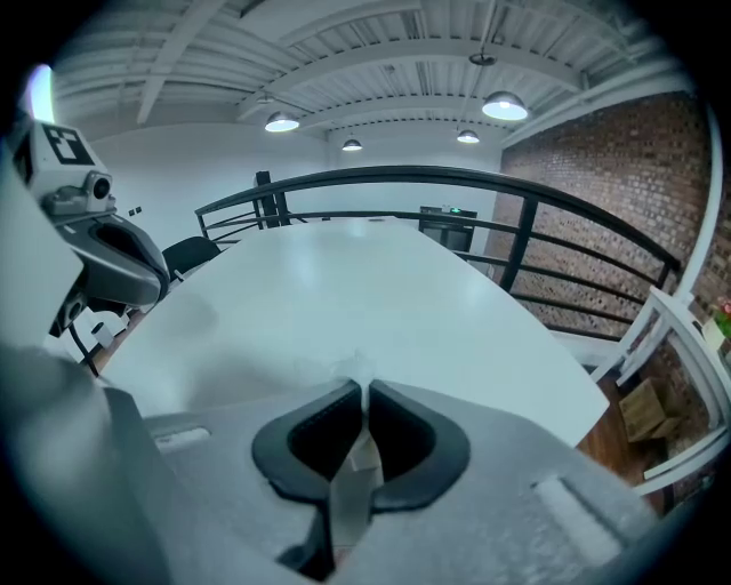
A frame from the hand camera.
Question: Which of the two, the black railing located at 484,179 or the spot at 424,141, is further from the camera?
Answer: the spot at 424,141

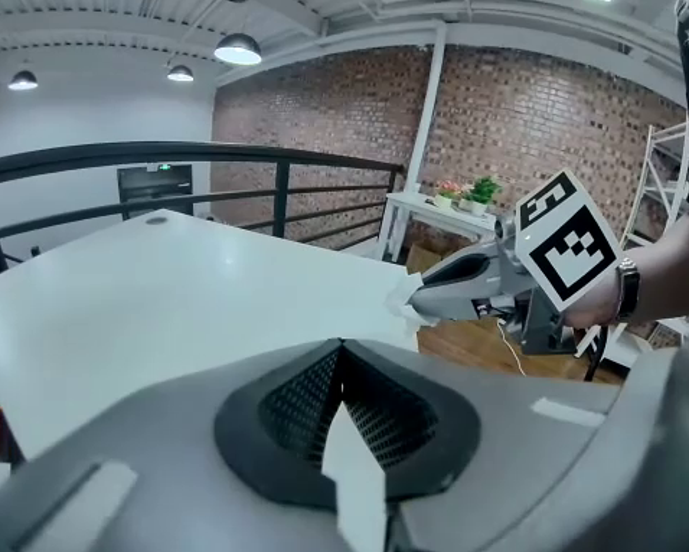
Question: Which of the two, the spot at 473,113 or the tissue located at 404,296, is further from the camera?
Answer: the spot at 473,113

